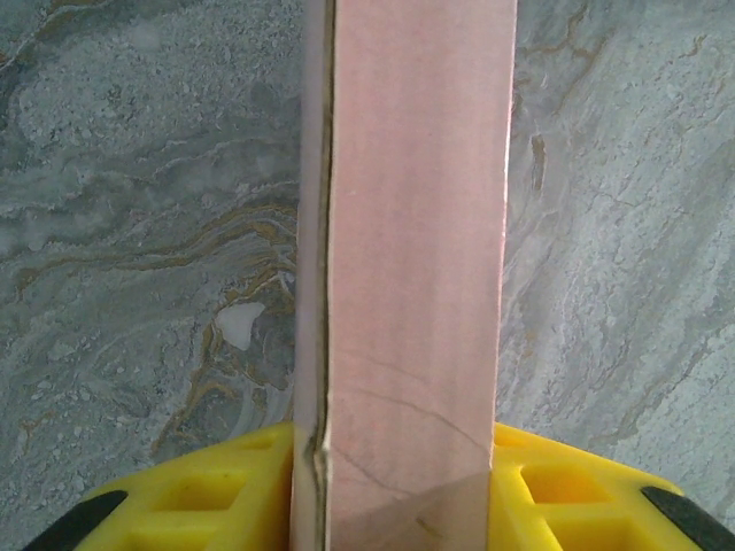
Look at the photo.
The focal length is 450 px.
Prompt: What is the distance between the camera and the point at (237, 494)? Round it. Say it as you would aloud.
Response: Three inches.

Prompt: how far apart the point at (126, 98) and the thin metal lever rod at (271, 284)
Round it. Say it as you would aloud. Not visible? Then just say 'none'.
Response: none

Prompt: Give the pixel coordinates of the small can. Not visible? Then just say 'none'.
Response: none

